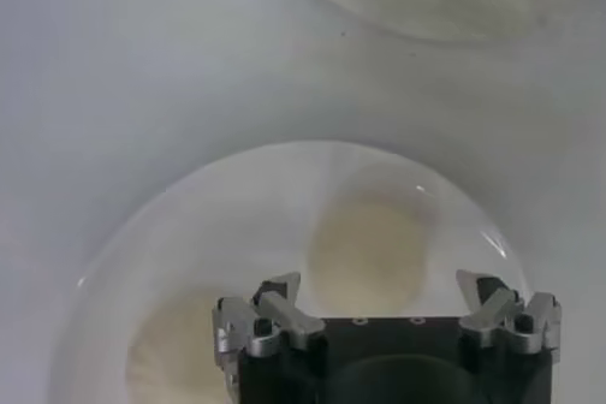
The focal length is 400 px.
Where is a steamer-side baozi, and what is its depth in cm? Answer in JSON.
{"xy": [369, 251], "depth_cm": 27.2}
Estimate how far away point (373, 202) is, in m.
0.266
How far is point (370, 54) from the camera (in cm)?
27.6
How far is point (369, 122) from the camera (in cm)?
27.7
